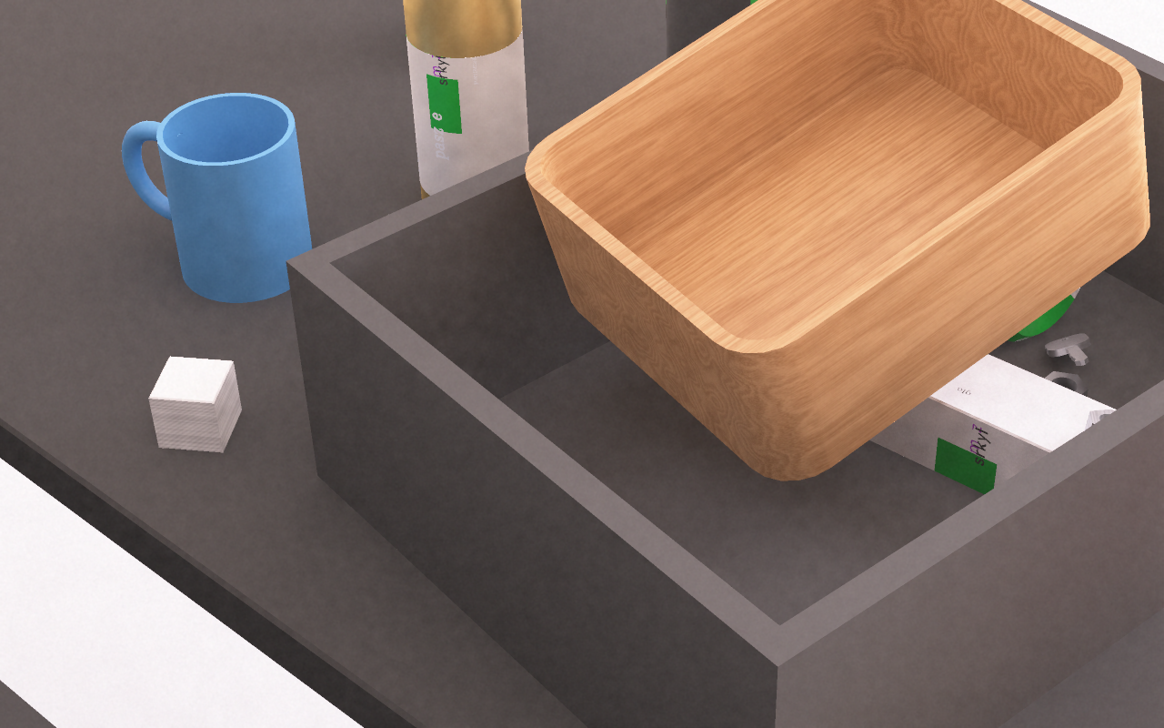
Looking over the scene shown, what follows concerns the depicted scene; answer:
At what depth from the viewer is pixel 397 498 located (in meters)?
0.851

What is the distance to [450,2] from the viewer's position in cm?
98.9

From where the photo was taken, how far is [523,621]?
801 millimetres

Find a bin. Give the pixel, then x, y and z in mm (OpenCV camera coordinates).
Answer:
(832,191), at (113, -77, 903)

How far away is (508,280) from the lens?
915 millimetres

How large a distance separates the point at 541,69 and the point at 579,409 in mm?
321

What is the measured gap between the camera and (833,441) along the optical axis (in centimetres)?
79.2

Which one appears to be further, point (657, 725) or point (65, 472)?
point (65, 472)

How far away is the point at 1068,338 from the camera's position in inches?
37.95

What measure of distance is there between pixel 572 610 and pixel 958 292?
0.195 m

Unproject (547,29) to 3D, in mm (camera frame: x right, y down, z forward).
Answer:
(-21, -205, 1232)

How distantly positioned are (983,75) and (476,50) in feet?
0.837

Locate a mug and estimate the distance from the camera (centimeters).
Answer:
[227, 200], 98.2 centimeters

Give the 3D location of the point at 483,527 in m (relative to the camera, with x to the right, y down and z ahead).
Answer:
(-0.039, 0.064, 0.794)

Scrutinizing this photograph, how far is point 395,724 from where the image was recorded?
0.811 metres

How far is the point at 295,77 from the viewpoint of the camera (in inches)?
47.07

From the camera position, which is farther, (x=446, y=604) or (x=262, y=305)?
(x=262, y=305)

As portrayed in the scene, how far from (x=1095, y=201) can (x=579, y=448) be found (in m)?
0.258

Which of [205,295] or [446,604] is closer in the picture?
[446,604]
